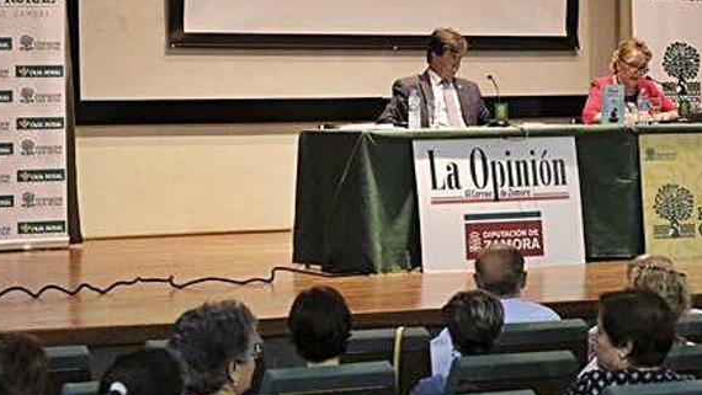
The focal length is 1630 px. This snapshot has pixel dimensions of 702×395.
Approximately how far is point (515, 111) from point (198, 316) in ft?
26.1

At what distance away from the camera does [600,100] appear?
8.46 meters

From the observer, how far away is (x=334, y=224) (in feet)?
25.6

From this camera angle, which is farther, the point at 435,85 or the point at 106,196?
the point at 106,196

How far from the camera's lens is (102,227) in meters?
10.5

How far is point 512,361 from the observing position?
415 cm

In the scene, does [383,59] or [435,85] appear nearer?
[435,85]

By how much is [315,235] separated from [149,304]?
1506mm

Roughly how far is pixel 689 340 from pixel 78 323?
235 centimetres

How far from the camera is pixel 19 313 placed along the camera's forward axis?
6.52 m

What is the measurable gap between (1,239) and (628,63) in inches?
146

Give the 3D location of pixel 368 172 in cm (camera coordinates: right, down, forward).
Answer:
(8, -11, 752)

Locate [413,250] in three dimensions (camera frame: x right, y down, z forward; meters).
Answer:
(0.29, 0.25, 7.66)

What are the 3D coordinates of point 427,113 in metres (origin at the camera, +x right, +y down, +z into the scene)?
(0.39, -0.42, 8.27)

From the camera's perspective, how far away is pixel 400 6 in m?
11.1

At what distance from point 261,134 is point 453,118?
2.81 meters

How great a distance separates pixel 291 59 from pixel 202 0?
0.74 metres

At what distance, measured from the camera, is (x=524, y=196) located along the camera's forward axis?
7791 millimetres

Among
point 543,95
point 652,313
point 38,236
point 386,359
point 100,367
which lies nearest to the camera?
point 652,313

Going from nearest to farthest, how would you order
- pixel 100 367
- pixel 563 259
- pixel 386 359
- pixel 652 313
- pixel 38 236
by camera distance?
pixel 652 313 < pixel 386 359 < pixel 100 367 < pixel 563 259 < pixel 38 236

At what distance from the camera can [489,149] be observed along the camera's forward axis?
25.4 ft

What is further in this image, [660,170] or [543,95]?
[543,95]

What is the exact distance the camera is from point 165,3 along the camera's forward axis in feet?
34.7
